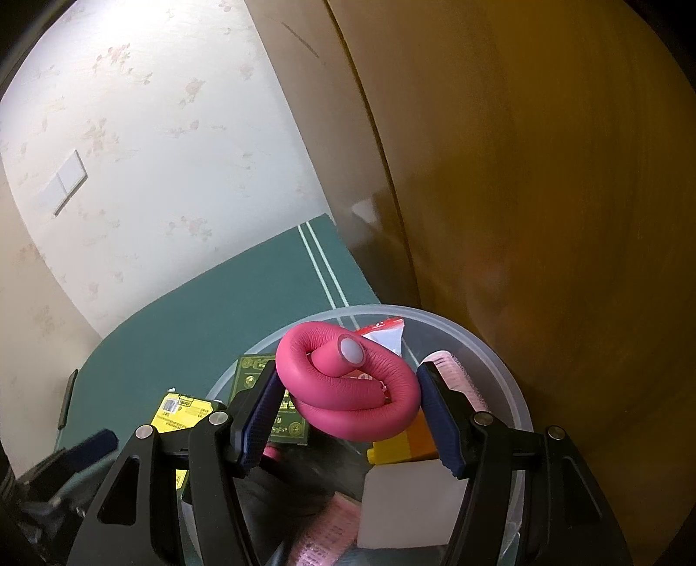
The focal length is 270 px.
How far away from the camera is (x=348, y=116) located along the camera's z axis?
186 millimetres

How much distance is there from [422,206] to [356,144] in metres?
0.102

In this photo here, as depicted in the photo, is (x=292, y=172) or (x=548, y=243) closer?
(x=548, y=243)

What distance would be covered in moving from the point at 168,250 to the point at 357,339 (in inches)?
24.32

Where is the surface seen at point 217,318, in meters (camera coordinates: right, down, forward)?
(-0.152, 0.027, 0.282)

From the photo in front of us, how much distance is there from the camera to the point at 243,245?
1.935 ft

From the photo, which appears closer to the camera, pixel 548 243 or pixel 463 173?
pixel 548 243

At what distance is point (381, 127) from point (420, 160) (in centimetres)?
4.3

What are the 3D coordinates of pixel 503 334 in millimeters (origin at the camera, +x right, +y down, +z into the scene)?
(81, 21, 124)

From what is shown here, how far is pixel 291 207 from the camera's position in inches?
22.68

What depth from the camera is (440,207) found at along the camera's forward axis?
0.133 metres

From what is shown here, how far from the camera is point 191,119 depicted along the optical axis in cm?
39.4

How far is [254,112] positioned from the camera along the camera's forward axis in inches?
16.98

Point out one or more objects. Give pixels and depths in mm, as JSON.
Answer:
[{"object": "coiled pink tube", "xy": [348, 390], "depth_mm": 101}, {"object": "white block", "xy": [411, 503], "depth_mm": 93}, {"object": "yellow block", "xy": [405, 444], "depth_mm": 121}]

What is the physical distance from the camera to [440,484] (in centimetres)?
9.5

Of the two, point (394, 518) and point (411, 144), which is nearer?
point (394, 518)

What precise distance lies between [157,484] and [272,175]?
58.1 cm

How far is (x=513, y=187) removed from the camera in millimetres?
74
